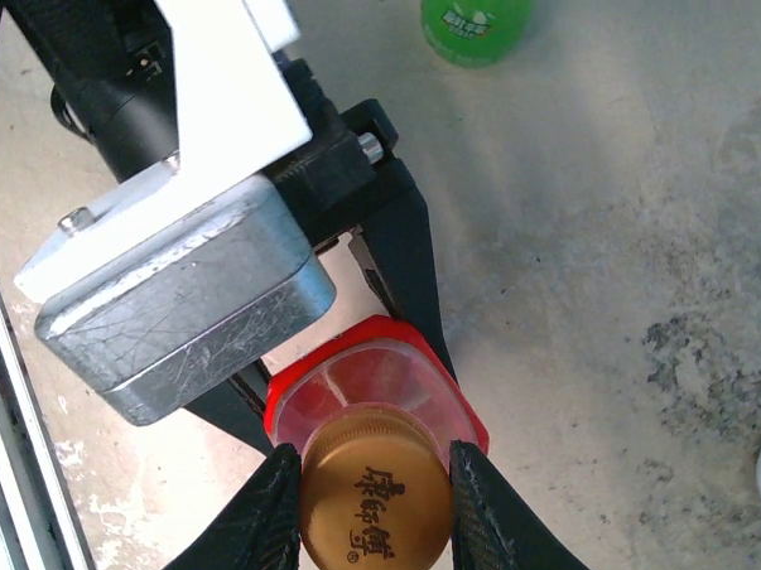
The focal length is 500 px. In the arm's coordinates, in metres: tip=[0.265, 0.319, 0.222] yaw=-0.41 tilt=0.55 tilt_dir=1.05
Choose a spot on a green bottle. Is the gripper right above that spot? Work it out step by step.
Green bottle: pixel (471, 32)
Going straight down, the gripper lands at: (376, 468)
Offset right in the image ≈ 0.068 m
Offset up in the image ≈ 0.197 m
Image right, in the arm's axes = (cos(yaw), sin(yaw)) = (cos(-0.41), sin(-0.41)) = (0.917, -0.399)
Image up, in the arm's axes = (-sin(yaw), cos(yaw)) = (0.399, 0.917)
Move = offset right × image right + offset up × image up = 0.068 × (0.917, -0.399) + 0.197 × (0.399, 0.917) = (0.141, 0.154) m
New position = tip + move = (0.265, 0.319) + (0.141, 0.154) = (0.406, 0.473) m
Distance to move = √(0.141² + 0.154²) = 0.209 m
Lined up (within 0.02 m)? 0.209 ≥ 0.02, so no
